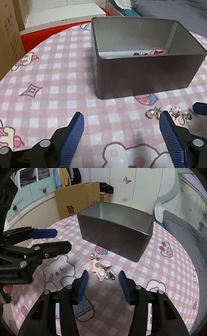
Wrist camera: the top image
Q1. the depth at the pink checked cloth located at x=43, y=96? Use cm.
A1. around 18.7 centimeters

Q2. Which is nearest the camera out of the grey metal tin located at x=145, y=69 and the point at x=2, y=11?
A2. the grey metal tin located at x=145, y=69

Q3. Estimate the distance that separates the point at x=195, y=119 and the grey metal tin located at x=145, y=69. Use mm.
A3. around 100 millimeters

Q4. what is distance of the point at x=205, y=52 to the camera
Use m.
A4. around 0.158 meters

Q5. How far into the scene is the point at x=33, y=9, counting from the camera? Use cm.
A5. around 111.0 centimeters

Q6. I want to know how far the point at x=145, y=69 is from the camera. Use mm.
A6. around 157 millimeters

